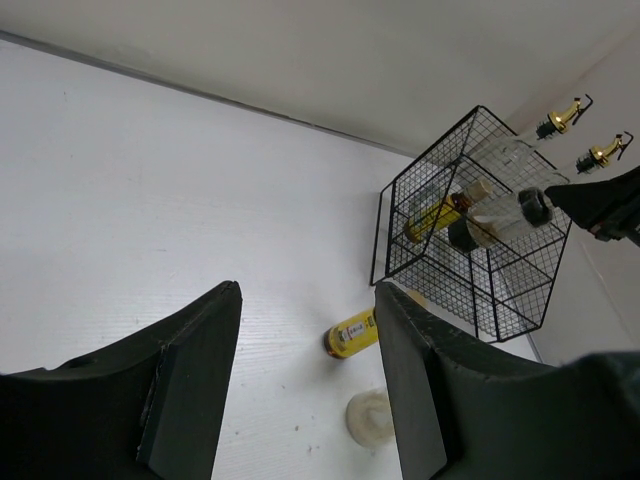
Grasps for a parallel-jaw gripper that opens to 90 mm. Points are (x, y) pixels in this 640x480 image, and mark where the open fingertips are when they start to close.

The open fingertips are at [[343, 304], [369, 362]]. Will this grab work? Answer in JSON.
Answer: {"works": true}

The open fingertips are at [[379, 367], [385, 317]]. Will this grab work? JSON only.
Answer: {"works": false, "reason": "misses"}

